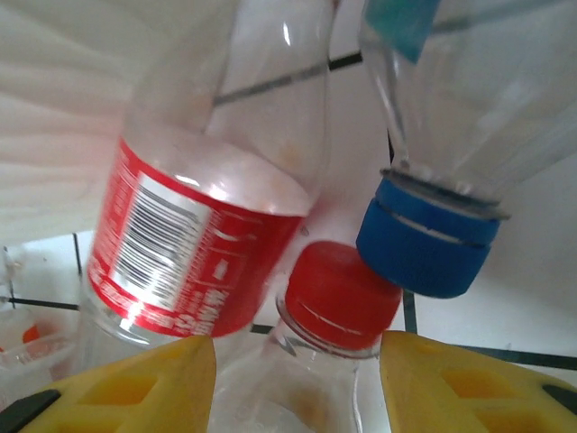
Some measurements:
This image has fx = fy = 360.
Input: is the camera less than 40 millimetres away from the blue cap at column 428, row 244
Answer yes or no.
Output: No
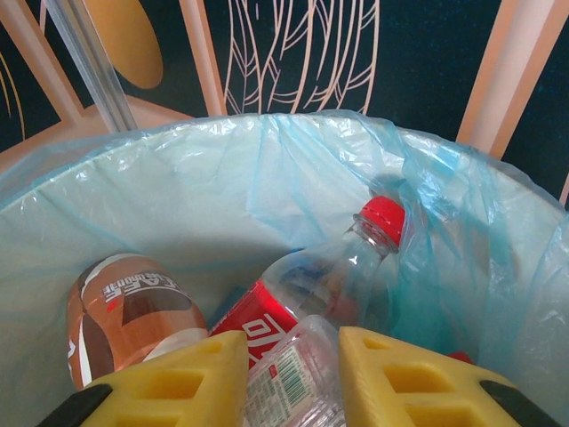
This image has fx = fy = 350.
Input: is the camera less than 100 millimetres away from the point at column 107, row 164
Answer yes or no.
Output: No
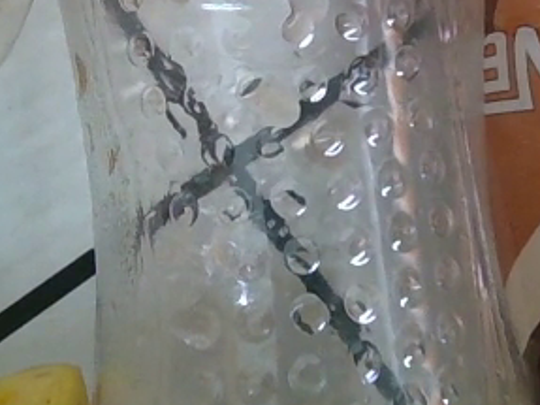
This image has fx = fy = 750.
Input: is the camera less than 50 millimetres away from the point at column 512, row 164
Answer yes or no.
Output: No
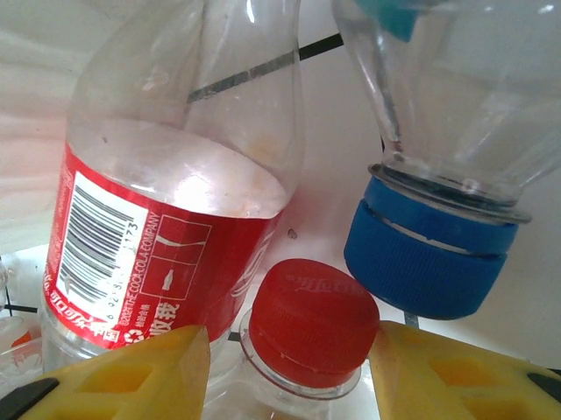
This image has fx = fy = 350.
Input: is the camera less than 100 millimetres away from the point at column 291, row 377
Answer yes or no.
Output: Yes
